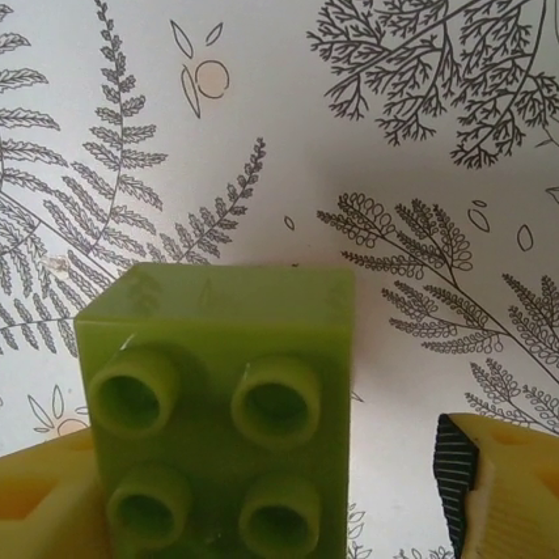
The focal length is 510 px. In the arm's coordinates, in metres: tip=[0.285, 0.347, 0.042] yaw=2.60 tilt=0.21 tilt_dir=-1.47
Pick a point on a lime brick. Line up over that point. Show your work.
Lime brick: at (215, 363)
Where the gripper would land: (297, 439)
Error right in the image: about -0.007 m
Error up in the image: about 0.029 m
Image right, in the arm's axes = (cos(yaw), sin(yaw)) = (cos(2.60), sin(2.60)) = (-0.857, 0.516)
Image up, in the arm's axes = (-sin(yaw), cos(yaw)) = (-0.516, -0.857)
Move = error right * image right + error up * image up = -0.007 * (-0.857, 0.516) + 0.029 * (-0.516, -0.857) = (-0.009, -0.028) m
Goal = tip + move = (0.285, 0.347) + (-0.009, -0.028) = (0.276, 0.319) m
Length of the move = sqrt((-0.009)^2 + (-0.028)^2) = 0.029 m
Lined up already (within 0.02 m)? 0.029 >= 0.02, so no
